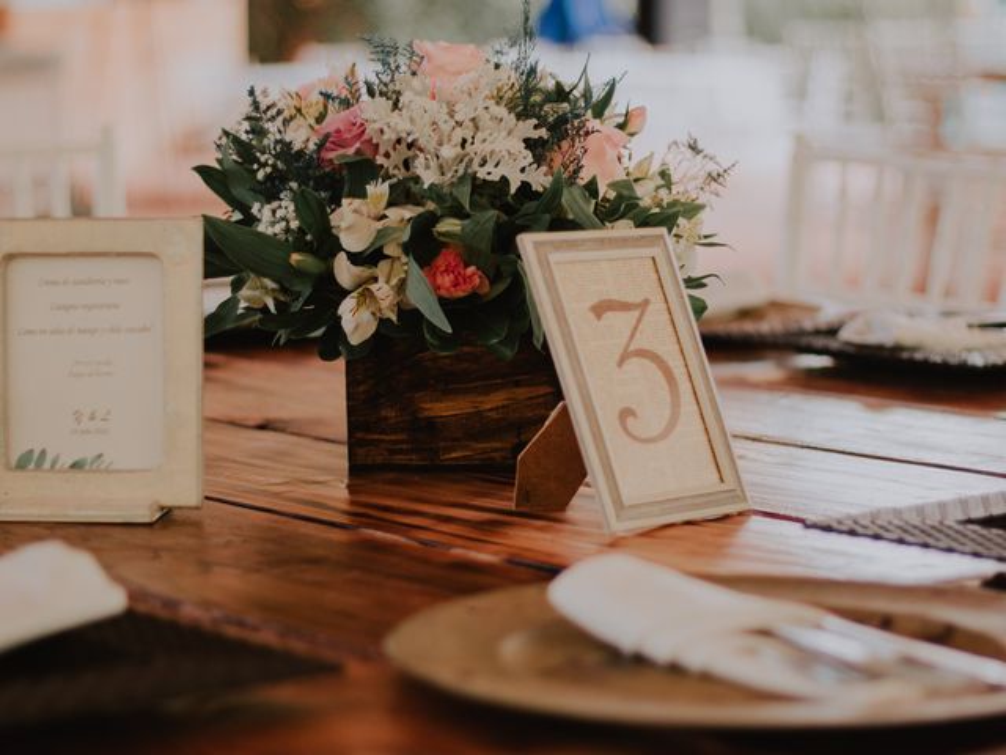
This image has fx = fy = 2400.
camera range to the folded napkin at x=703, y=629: 115 centimetres.
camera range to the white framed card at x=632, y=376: 147 centimetres.
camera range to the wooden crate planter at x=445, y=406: 161 centimetres.
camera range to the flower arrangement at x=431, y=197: 153 centimetres.
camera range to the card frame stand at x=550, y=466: 149 centimetres.
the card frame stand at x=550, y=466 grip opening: 4 centimetres.
